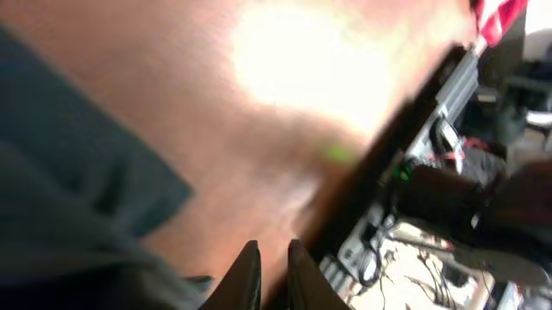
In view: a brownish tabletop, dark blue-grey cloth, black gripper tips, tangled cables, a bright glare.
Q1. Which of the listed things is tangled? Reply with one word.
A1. Cables

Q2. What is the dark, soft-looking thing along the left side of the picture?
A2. Dark blue-grey fabric

Q3. My fingers need to get to the point at (78,189). Left or right, up or down, forward or back, by how much each in cm? A rough figure will do. Format: JSON Use signs: + is right and up and forward.
A3. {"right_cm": -9, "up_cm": 0, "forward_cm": 3}

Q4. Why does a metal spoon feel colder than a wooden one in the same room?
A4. Metal conducts heat away from your hand faster than wood does.

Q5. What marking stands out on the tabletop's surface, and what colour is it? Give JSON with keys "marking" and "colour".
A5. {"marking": "bright patch of glare", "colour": "white"}

